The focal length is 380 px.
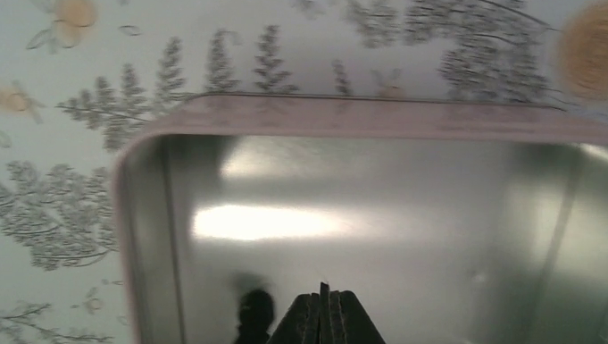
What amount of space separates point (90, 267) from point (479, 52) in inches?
7.71

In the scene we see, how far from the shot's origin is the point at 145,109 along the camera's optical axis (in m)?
0.156

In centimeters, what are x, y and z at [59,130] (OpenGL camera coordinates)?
(-9.8, 1.7, -15.8)

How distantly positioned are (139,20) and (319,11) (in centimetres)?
6.7

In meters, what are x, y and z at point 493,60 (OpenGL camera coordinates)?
(0.078, 0.046, -0.155)

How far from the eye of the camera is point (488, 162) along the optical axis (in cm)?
17.0

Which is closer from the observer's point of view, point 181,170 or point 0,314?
point 181,170

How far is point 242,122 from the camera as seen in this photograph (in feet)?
0.408

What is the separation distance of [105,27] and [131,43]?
0.034 ft

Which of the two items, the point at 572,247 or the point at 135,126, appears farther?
the point at 572,247

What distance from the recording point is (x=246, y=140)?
161 millimetres

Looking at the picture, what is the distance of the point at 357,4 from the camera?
0.146m

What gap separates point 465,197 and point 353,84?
75 mm

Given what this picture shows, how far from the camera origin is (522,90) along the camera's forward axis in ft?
0.526

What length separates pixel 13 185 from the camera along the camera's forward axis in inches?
6.49

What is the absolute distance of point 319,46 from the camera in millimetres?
150

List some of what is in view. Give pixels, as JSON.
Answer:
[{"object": "silver tray", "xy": [133, 229]}]

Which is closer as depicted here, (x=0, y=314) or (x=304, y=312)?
(x=304, y=312)
